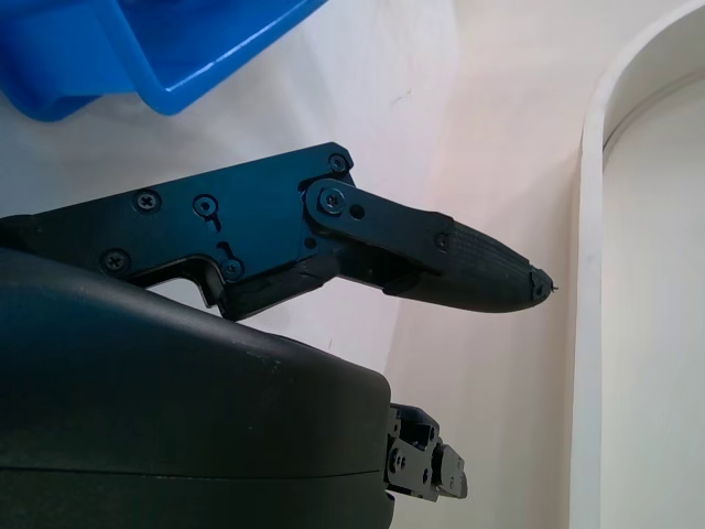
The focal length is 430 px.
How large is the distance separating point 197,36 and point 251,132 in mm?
92

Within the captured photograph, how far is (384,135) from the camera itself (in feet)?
1.404

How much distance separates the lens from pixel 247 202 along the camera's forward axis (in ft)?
0.274

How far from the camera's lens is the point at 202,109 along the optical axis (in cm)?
23.5

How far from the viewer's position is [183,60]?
0.163m

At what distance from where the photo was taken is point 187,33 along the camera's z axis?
18.0 centimetres

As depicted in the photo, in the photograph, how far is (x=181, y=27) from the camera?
186 millimetres

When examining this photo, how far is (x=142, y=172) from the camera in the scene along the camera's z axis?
20.7cm

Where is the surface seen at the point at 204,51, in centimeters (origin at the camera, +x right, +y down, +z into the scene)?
(-6.1, -8.4, 16.8)

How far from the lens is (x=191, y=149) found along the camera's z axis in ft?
0.757

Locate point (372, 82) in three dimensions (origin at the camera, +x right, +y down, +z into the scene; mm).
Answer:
(10, -169, 398)

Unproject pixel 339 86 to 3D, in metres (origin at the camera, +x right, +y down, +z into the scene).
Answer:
(-0.018, -0.146, 0.352)

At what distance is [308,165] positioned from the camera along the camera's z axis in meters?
0.090
